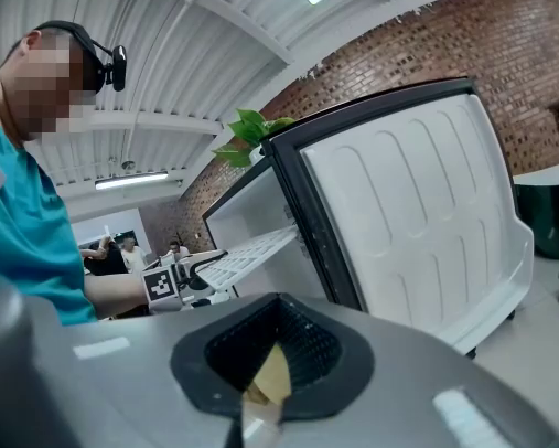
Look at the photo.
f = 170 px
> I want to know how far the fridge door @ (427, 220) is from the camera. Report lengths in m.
0.167 m.
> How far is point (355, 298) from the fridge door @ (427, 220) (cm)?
13.4 cm.
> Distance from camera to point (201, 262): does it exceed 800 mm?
No.
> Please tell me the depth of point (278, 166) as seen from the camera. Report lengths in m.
0.199 m.
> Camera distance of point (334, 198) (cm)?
19.1 cm.
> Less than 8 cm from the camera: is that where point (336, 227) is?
No.
